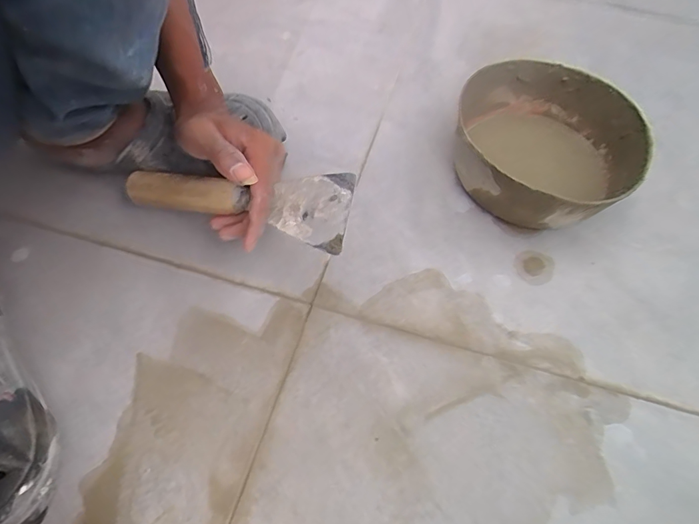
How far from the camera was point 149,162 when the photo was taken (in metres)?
0.394

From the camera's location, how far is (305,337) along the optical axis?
353mm

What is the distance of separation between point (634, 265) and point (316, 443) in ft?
1.125

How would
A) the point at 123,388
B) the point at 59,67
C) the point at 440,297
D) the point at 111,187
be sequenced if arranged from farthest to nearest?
the point at 111,187, the point at 440,297, the point at 123,388, the point at 59,67

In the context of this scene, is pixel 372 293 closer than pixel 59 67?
No

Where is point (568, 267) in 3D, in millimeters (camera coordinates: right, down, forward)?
(214, 6, 401)

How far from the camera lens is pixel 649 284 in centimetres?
38.8

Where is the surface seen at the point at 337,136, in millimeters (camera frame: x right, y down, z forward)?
(-13, -143, 468)

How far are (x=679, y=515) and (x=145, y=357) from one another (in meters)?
0.419

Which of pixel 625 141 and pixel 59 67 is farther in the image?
pixel 625 141

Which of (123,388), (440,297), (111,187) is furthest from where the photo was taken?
(111,187)

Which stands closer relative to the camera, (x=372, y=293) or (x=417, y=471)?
(x=417, y=471)

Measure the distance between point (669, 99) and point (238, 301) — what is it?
21.22 inches

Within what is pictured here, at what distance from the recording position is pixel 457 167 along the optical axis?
16.75 inches

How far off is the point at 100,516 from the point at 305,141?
1.265 feet

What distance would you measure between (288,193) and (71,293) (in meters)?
0.213

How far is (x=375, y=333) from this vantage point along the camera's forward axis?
0.356m

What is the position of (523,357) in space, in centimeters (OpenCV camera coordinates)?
(14.9, 8.2, 35.4)

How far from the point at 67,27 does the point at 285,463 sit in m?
0.323

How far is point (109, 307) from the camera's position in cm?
36.0

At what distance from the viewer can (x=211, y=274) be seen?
0.383 m

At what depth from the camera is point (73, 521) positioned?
28.2 centimetres

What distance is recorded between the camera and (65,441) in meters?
0.306
